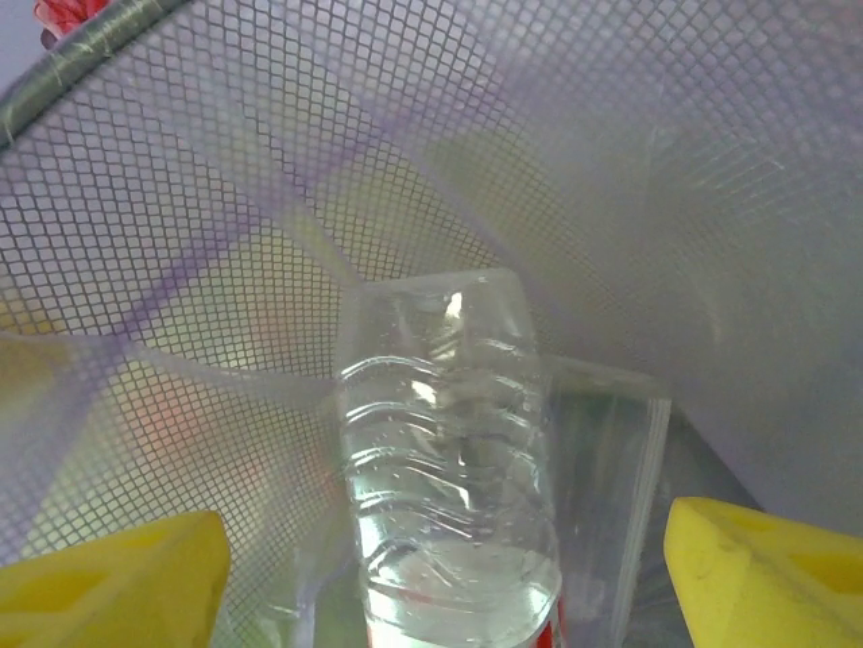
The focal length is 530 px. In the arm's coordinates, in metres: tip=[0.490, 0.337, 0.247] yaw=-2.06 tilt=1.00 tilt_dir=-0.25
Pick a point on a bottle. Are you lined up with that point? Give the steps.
Bottle: at (441, 381)
Where the gripper would land, going straight down: (536, 567)
Offset right in the image ≈ -0.014 m
Offset up in the image ≈ 0.048 m
Image right, in the arm's axes = (cos(yaw), sin(yaw)) = (cos(-2.06), sin(-2.06)) = (-0.470, -0.883)
Image up, in the arm's axes = (-sin(yaw), cos(yaw)) = (0.883, -0.470)
Move = offset right × image right + offset up × image up = -0.014 × (-0.470, -0.883) + 0.048 × (0.883, -0.470) = (0.049, -0.010) m
Goal = tip + move = (0.490, 0.337) + (0.049, -0.010) = (0.539, 0.327) m
Length of the move = √(0.049² + (-0.010)²) = 0.050 m
Lined up (within 0.02 m)? 0.050 ≥ 0.02, so no
